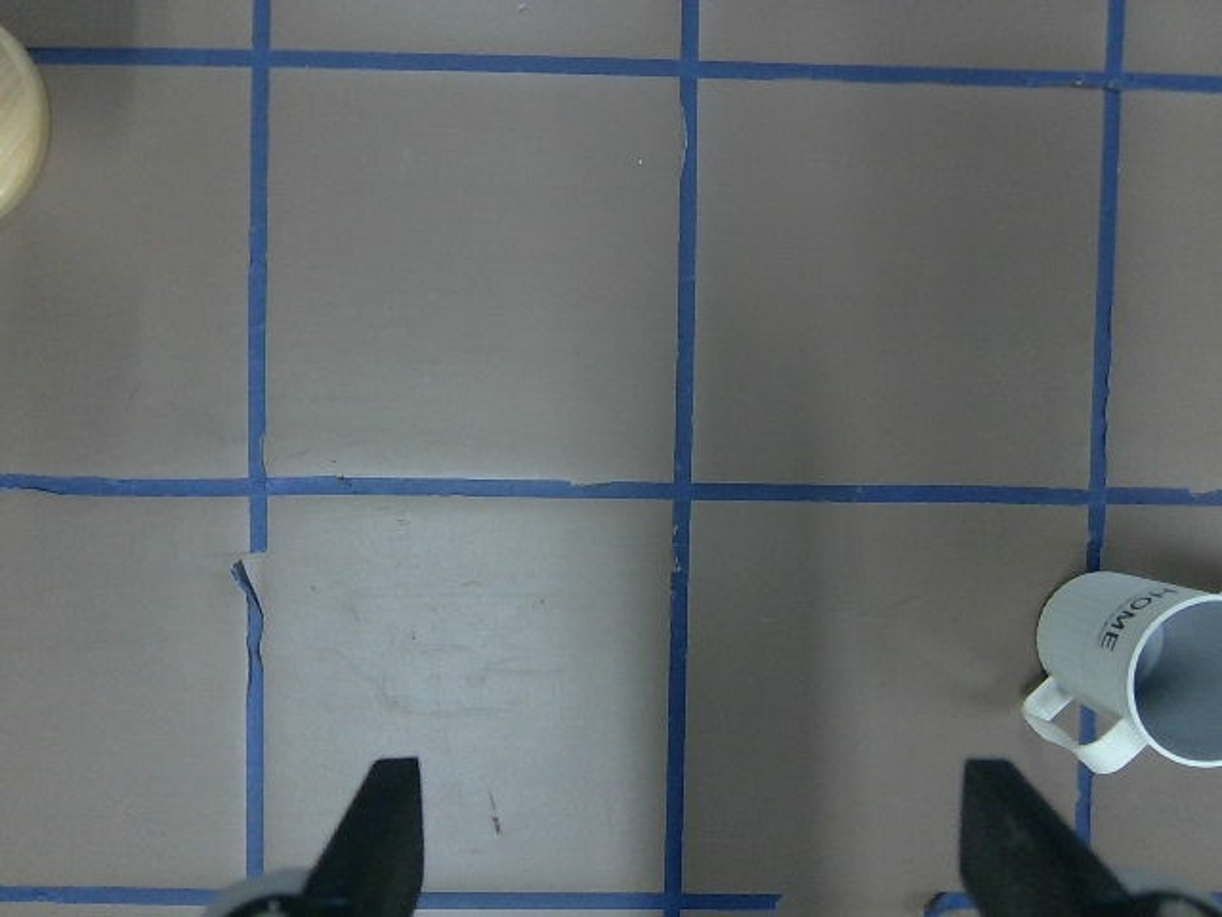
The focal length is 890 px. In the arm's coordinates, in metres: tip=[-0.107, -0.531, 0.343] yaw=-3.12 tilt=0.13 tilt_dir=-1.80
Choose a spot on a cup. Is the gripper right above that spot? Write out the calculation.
Cup: pixel (1131, 644)
Going straight down, the gripper lands at: (624, 571)
Offset right in the picture: about 0.238 m
Offset up in the picture: about -0.032 m
Picture right, in the arm's axes = (cos(yaw), sin(yaw)) = (cos(-3.12), sin(-3.12)) = (-1.000, -0.022)
Picture up, in the arm's axes = (-sin(yaw), cos(yaw)) = (0.022, -1.000)
Move = offset right * picture right + offset up * picture up = 0.238 * (-1.000, -0.022) + (-0.032) * (0.022, -1.000) = (-0.239, 0.027) m
Goal = tip + move = (-0.107, -0.531) + (-0.239, 0.027) = (-0.346, -0.504) m
Length of the move = sqrt((-0.239)^2 + 0.027^2) = 0.241 m
Lined up (within 0.02 m)? 0.241 >= 0.02, so no
